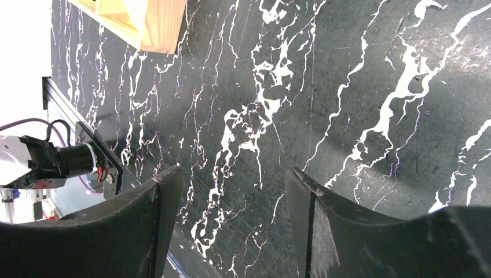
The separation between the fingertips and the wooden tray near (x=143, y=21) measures 0.22 m.
